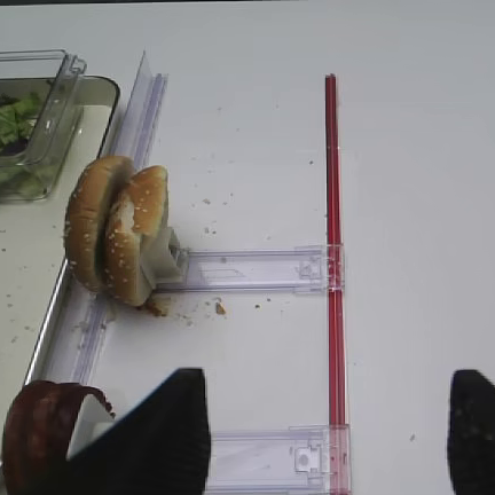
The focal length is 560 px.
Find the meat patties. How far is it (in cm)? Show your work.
Position in the image: (41, 424)
Opposite edges: (11, 404), (65, 452)
Span in the image = sqrt((65 - 11)^2 + (452 - 404)^2) = 72 px
Actual span ≈ 3.7 cm
Depth = focal length * actual span / span in the image = 560 * 3.7 / 72 = 28.8 cm
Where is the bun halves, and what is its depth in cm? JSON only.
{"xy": [116, 229], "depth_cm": 33.0}
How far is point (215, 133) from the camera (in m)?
0.493
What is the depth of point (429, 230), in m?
0.427
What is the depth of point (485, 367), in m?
0.360
